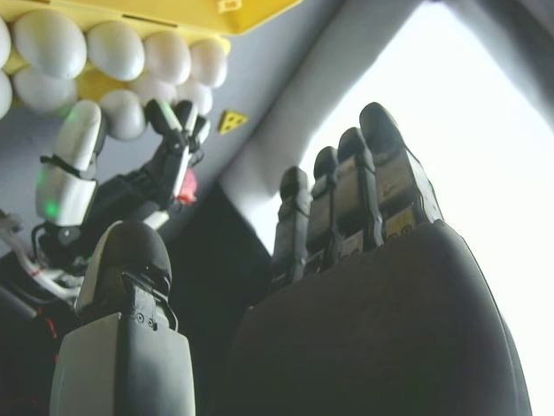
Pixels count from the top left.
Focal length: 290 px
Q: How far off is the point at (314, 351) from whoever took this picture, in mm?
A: approximately 66 mm
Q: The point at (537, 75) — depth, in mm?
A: approximately 287 mm
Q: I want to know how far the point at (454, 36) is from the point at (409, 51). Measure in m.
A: approximately 0.051 m
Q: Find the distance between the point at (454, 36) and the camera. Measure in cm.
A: approximately 31.7 cm
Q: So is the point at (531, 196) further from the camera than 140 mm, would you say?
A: yes
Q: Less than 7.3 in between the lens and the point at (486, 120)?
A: no
